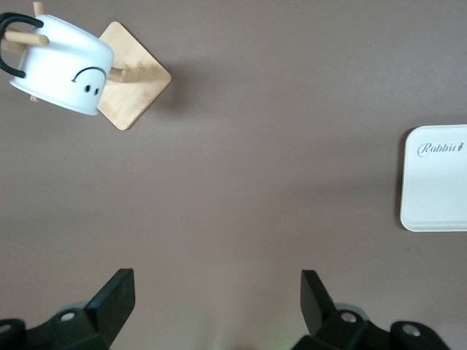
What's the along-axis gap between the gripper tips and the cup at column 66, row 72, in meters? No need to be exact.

0.16 m

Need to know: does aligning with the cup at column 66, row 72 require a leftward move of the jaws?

yep

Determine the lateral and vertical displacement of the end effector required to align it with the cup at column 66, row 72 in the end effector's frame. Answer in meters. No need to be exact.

left by 0.18 m; up by 0.17 m

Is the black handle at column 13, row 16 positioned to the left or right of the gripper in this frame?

left

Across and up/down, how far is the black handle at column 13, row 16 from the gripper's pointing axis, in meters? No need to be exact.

left by 0.21 m; up by 0.21 m

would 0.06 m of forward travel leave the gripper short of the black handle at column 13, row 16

yep

